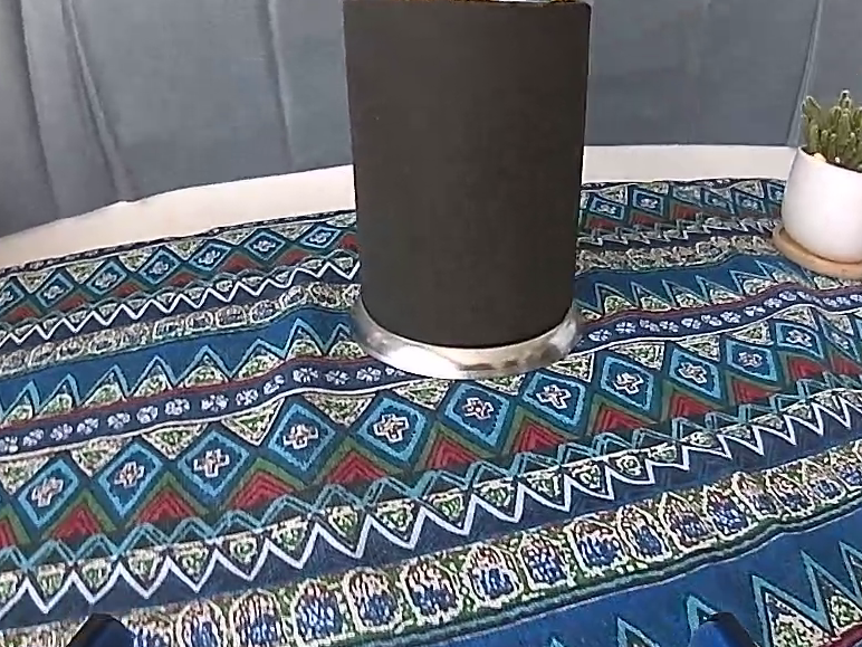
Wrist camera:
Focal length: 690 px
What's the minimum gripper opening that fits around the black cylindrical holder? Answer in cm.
~10.0 centimetres.

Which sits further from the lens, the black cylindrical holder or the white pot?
The white pot.

